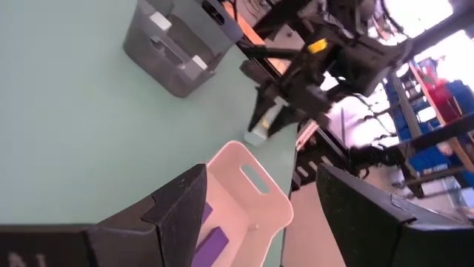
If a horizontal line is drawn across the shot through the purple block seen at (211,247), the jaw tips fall above it.
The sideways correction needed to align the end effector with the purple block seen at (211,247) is 4.4 centimetres to the left.
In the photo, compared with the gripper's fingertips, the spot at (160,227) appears lower.
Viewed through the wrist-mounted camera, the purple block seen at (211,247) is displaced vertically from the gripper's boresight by 17.2 centimetres down.
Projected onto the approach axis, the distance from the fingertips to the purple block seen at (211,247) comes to 13.1 centimetres.
